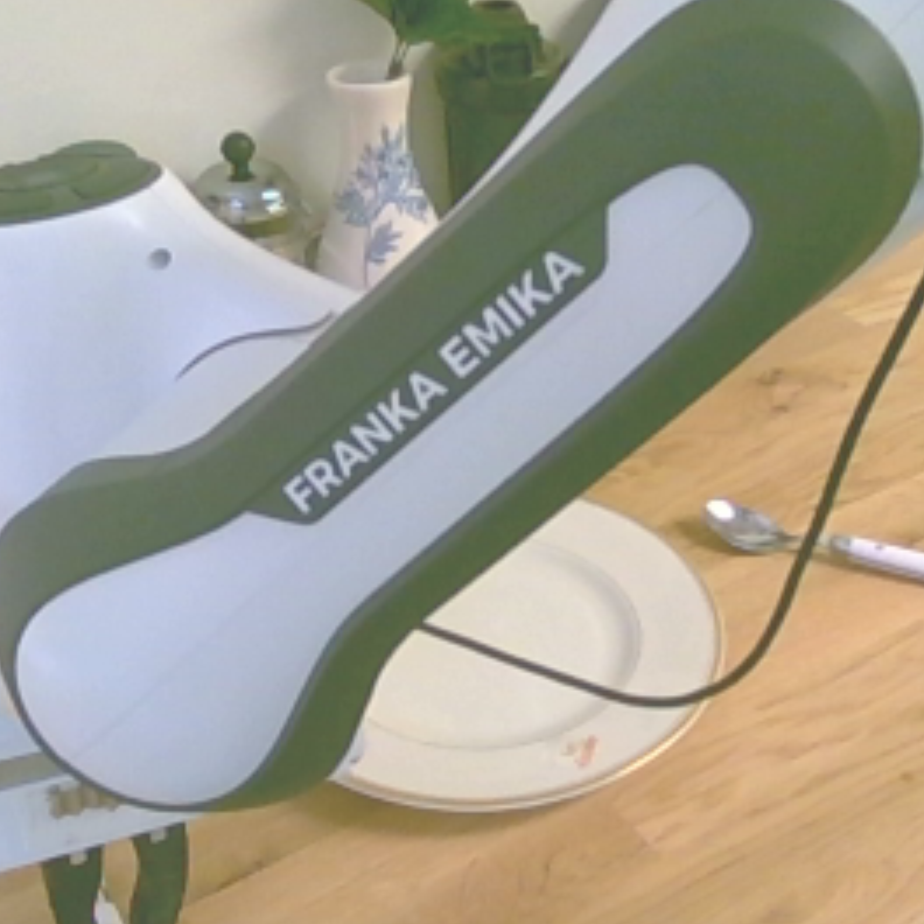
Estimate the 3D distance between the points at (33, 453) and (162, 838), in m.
0.199
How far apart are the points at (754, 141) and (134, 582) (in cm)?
16.3
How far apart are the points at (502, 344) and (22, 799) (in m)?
0.306
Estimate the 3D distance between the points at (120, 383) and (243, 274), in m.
0.048
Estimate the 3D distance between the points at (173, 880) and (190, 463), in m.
0.300
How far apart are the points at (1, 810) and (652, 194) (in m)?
0.348
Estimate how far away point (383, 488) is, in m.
0.292
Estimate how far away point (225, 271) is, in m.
0.394
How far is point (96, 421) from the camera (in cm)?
40.1
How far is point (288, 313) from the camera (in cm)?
39.4
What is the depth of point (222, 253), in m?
0.397
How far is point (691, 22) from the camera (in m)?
0.257
